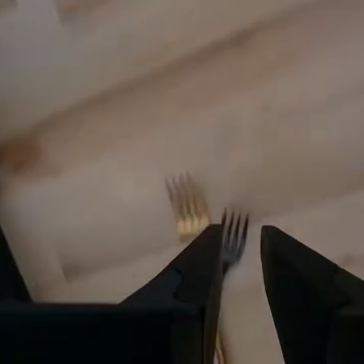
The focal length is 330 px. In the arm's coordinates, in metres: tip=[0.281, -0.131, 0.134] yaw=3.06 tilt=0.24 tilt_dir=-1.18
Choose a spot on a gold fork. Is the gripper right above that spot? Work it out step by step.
Gold fork: at (185, 206)
Where the gripper would land: (250, 183)
Error right in the image ≈ -0.053 m
Error up in the image ≈ -0.019 m
Image right, in the arm's axes = (cos(yaw), sin(yaw)) = (cos(3.06), sin(3.06)) = (-0.997, 0.082)
Image up, in the arm's axes = (-sin(yaw), cos(yaw)) = (-0.082, -0.997)
Move = error right · image right + error up · image up = -0.053 · (-0.997, 0.082) + (-0.019) · (-0.082, -0.997) = (0.054, 0.015) m
Target = tip + move = (0.281, -0.131) + (0.054, 0.015) = (0.335, -0.116) m
Distance to move = √(0.054² + 0.015²) = 0.056 m
Lined up (within 0.02 m)? 0.056 ≥ 0.02, so no
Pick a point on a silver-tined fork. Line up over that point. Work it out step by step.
Silver-tined fork: at (234, 235)
Where the gripper would land: (250, 183)
Error right in the image ≈ -0.013 m
Error up in the image ≈ -0.042 m
Image right, in the arm's axes = (cos(yaw), sin(yaw)) = (cos(3.06), sin(3.06)) = (-0.997, 0.082)
Image up, in the arm's axes = (-sin(yaw), cos(yaw)) = (-0.082, -0.997)
Move = error right · image right + error up · image up = -0.013 · (-0.997, 0.082) + (-0.042) · (-0.082, -0.997) = (0.016, 0.041) m
Target = tip + move = (0.281, -0.131) + (0.016, 0.041) = (0.297, -0.090) m
Distance to move = √(0.016² + 0.041²) = 0.044 m
Lined up to begin with (within 0.02 m)? 0.044 ≥ 0.02, so no
